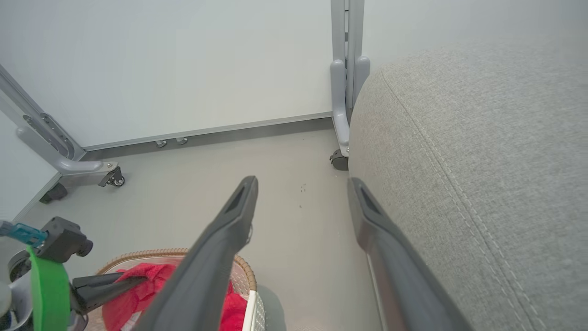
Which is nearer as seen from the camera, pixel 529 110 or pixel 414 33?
pixel 529 110

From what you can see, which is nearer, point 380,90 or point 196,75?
point 380,90

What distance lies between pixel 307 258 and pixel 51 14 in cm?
86.0

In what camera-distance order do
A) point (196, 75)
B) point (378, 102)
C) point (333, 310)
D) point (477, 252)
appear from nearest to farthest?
1. point (477, 252)
2. point (378, 102)
3. point (333, 310)
4. point (196, 75)

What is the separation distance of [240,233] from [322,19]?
61.3cm

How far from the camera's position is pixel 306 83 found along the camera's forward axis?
2.182ft

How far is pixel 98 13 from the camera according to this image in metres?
0.531

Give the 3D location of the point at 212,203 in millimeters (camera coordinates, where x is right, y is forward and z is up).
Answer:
(-227, 634, -111)

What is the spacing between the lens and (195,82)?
660mm

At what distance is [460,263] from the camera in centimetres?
15.3

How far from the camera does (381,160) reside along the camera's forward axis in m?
0.269

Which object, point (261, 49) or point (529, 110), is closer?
point (529, 110)

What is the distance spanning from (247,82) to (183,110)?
0.235 meters

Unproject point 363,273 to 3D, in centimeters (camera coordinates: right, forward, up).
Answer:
(13.9, 44.4, -21.5)

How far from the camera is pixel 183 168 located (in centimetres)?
76.8

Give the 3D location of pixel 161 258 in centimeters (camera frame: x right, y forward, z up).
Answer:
(-22.3, 37.9, -15.9)

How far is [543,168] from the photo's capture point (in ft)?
0.493

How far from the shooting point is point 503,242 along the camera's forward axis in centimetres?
13.8

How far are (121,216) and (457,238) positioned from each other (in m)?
0.804

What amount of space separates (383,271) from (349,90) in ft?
2.180

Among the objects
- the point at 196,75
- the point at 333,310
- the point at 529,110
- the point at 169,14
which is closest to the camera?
the point at 529,110

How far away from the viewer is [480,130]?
0.192 meters

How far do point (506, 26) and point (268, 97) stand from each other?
65.8 cm
